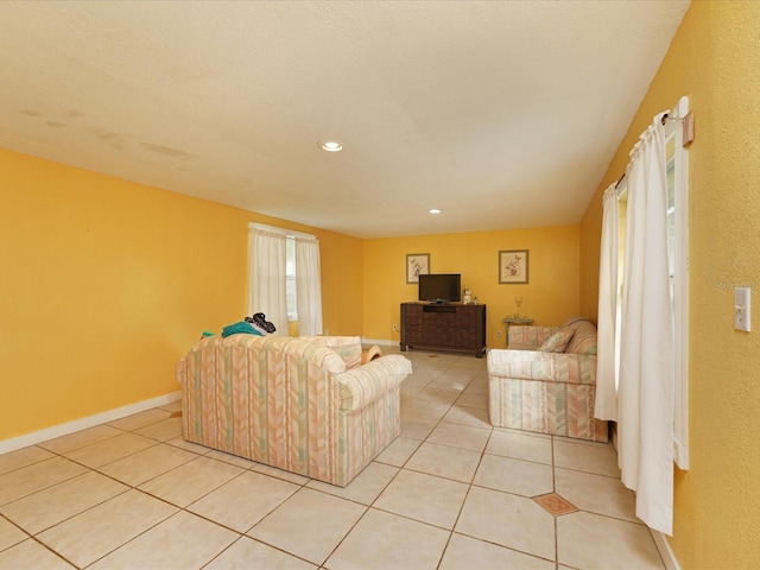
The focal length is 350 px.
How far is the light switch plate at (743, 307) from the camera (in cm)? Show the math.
Edges: (743, 287), (742, 331)
Actual size ≈ 13.2 cm
Size in pixels = √((743 − 742)² + (331 − 287)²) = 44 px
Depth = focal length × actual size / size in pixels = 350 × 13.2 / 44 = 105.0 cm
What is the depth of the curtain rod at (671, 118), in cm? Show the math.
Edges: (660, 122), (684, 116)
Actual size ≈ 10.6 cm
Size in pixels = √((684 − 660)² + (122 − 116)²) = 25 px
Depth = focal length × actual size / size in pixels = 350 × 10.6 / 25 = 148.4 cm
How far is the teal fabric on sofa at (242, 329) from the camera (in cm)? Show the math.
Edges: (220, 335), (263, 333)
Actual size ≈ 32.9 cm
Size in pixels = √((263 − 220)² + (335 − 333)²) = 43 px
Depth = focal length × actual size / size in pixels = 350 × 32.9 / 43 = 267.8 cm
